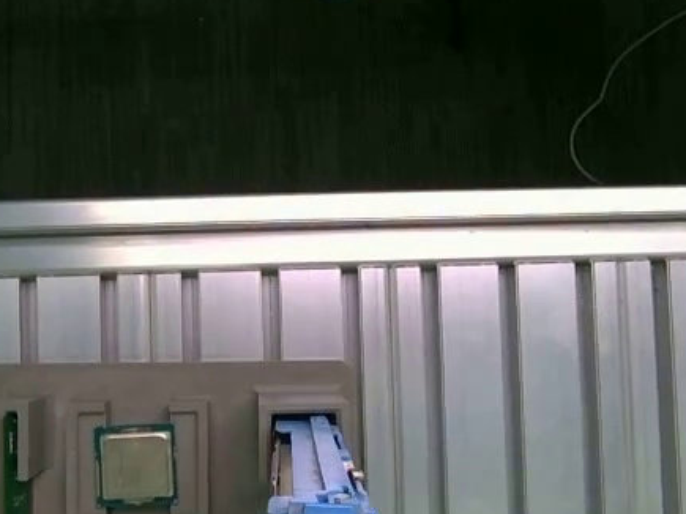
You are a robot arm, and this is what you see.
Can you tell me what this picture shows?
A grey holder with a square computer processor, a green circuit board and a blue and silver object sits on a grooved metal surface, with a dark area beyond it.
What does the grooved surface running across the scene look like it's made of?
It looks like it's made of silvery metal, probably aluminium.
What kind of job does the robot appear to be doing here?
Handling computer parts
The spot at pixel 440,134 and the processor chip @ 136,464: distance (cm)? Number only.
100.6
Quick one: the processor chip @ 136,464 or the spot at pixel 596,93, which is farther out from the camera?
spot at pixel 596,93
